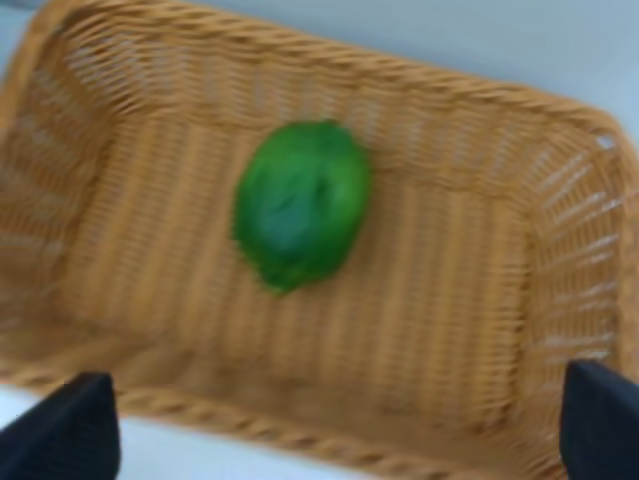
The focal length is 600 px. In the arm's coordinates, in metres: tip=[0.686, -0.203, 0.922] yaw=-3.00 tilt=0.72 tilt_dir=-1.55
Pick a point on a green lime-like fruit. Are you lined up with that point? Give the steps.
Green lime-like fruit: at (299, 204)
Spot straight below the gripper: (296, 424)
Offset right in the picture ≈ 0.000 m
Offset up in the picture ≈ 0.091 m
Picture right, in the arm's axes = (cos(yaw), sin(yaw)) = (cos(-3.00), sin(-3.00)) = (-0.990, -0.141)
Picture up, in the arm's axes = (-sin(yaw), cos(yaw)) = (0.141, -0.990)
Move = offset right × picture right + offset up × picture up = 0.000 × (-0.990, -0.141) + 0.091 × (0.141, -0.990) = (0.013, -0.090) m
Target = tip + move = (0.686, -0.203) + (0.013, -0.090) = (0.699, -0.293) m
Length of the move = √(0.013² + (-0.090)²) = 0.091 m
Lined up (within 0.02 m)? 0.091 ≥ 0.02, so no
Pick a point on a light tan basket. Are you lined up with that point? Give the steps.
Light tan basket: at (470, 100)
Spot straight below the gripper: (296, 424)
Offset right in the picture ≈ 0.085 m
Offset up in the picture ≈ 0.152 m
Picture right, in the arm's axes = (cos(yaw), sin(yaw)) = (cos(-3.00), sin(-3.00)) = (-0.990, -0.141)
Picture up, in the arm's axes = (-sin(yaw), cos(yaw)) = (0.141, -0.990)
Move = offset right × picture right + offset up × picture up = 0.085 × (-0.990, -0.141) + 0.152 × (0.141, -0.990) = (-0.063, -0.162) m
Target = tip + move = (0.686, -0.203) + (-0.063, -0.162) = (0.623, -0.365) m
Length of the move = √((-0.063)² + (-0.162)²) = 0.174 m
Lined up (within 0.02 m)? 0.174 ≥ 0.02, so no
